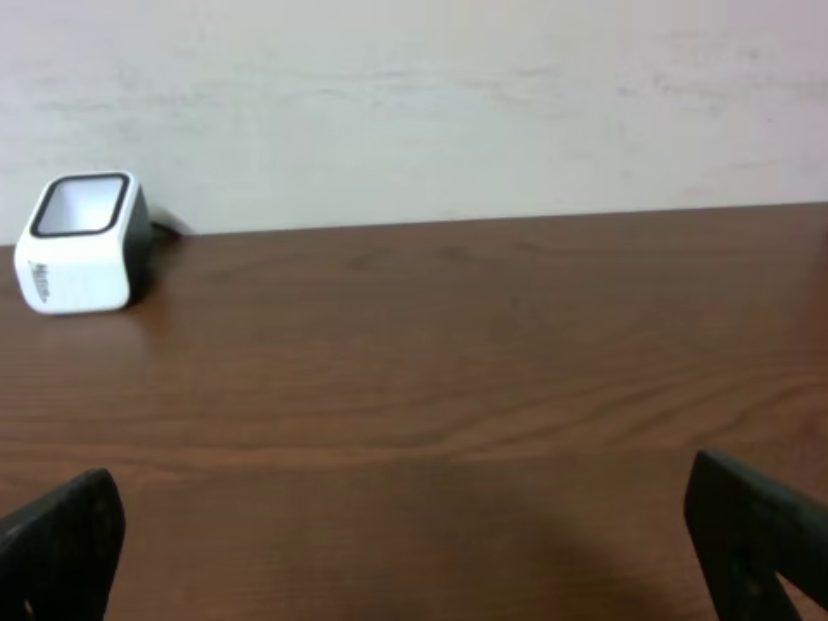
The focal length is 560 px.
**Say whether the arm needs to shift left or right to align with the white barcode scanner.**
Left

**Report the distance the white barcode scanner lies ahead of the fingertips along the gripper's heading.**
Approximately 0.342 m

